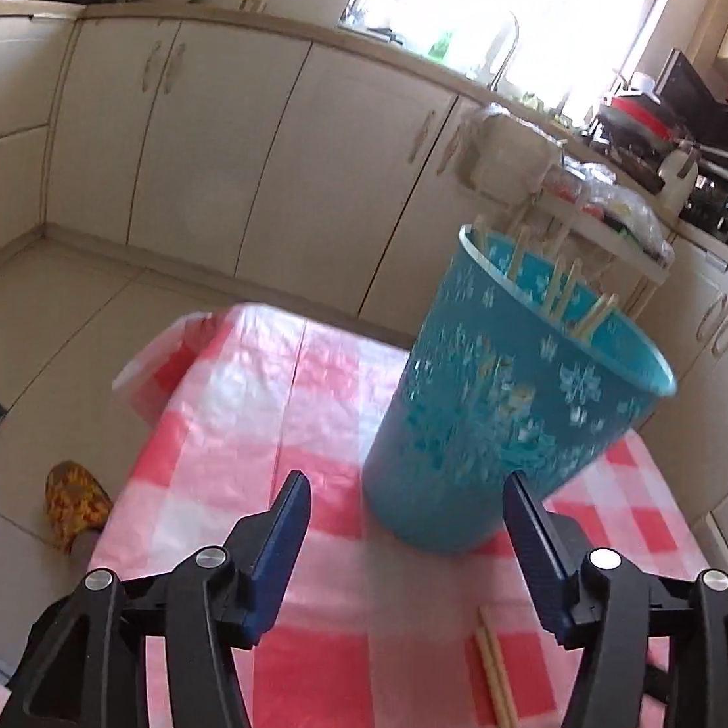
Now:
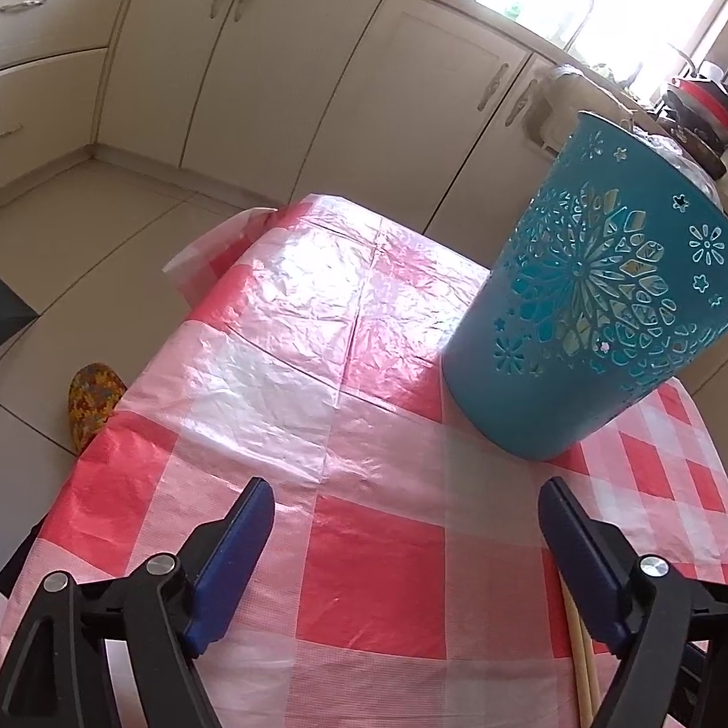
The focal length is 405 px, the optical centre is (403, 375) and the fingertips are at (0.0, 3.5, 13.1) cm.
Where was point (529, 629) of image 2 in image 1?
[451, 706]
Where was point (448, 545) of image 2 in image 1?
[371, 648]
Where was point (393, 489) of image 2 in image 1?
[320, 608]
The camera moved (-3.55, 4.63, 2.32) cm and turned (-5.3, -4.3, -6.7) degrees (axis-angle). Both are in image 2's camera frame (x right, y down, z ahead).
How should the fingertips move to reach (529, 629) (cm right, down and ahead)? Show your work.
Match in image 1: (451, 706)
Lens distortion: too large to triangulate
Depth by eye ≈ 14.1 cm
Right of the camera ≈ 5.3 cm
Down from the camera ≈ 10.7 cm
Offset = (right, down, depth) − fingertips = (5.3, 10.7, 14.1) − (0.0, 3.5, 13.1) = (5.3, 7.2, 1.0) cm
Between the fingers? no
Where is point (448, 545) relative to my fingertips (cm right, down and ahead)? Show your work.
Match in image 1: (371, 648)
Lens distortion: too large to triangulate
Depth by eye ≈ 15.5 cm
Right of the camera ≈ 1.8 cm
Down from the camera ≈ 7.0 cm
Offset = (right, down, depth) − fingertips = (1.8, 7.0, 15.5) − (0.0, 3.5, 13.1) = (1.8, 3.5, 2.4) cm
Between the fingers? no
